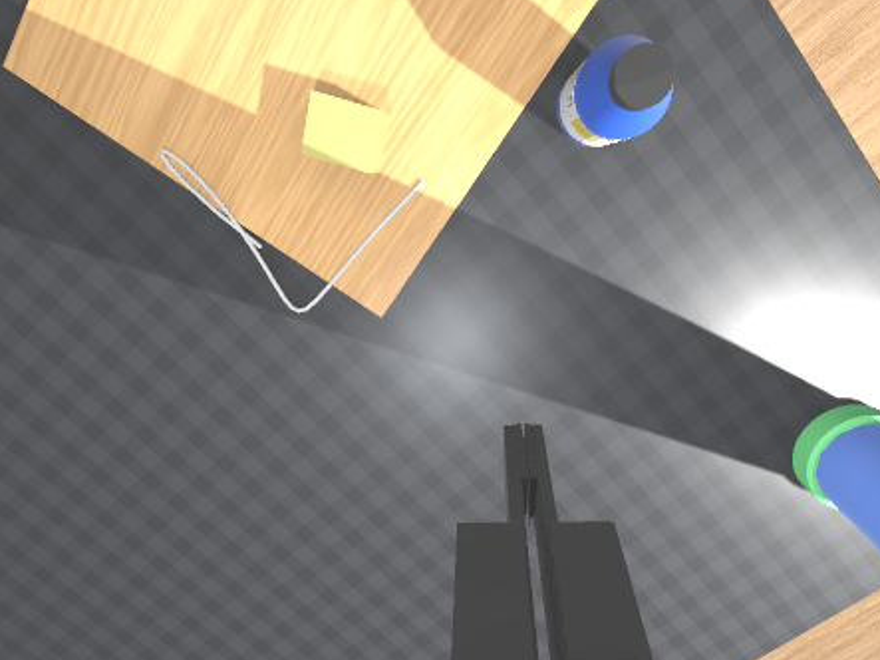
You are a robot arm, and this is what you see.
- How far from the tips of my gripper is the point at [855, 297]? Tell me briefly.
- 392mm in a straight line.
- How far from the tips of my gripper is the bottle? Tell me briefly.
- 198mm in a straight line.
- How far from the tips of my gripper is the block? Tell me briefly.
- 277mm in a straight line.
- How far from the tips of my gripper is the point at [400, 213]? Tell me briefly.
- 281mm in a straight line.
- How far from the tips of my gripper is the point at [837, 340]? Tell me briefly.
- 391mm in a straight line.
